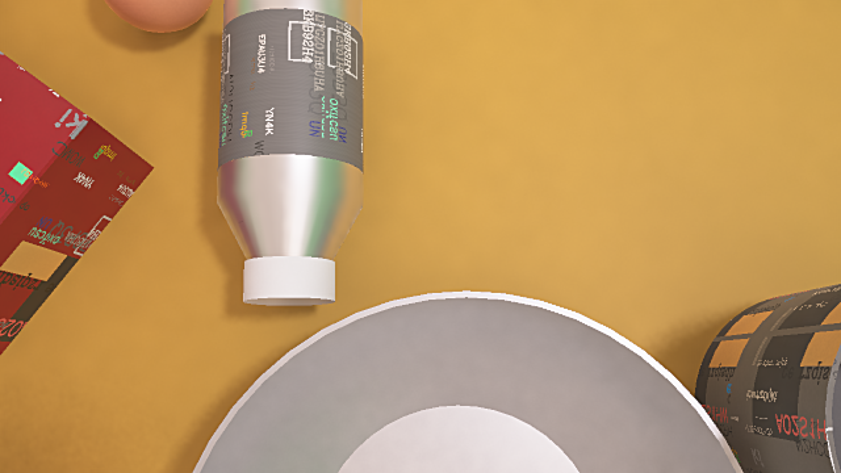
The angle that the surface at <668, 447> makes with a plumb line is 35 deg.
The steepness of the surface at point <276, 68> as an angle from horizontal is 3 deg.
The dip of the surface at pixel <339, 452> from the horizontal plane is 39 deg.
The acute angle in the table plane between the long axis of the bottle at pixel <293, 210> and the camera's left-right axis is 89 deg.
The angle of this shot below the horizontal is 80 deg.
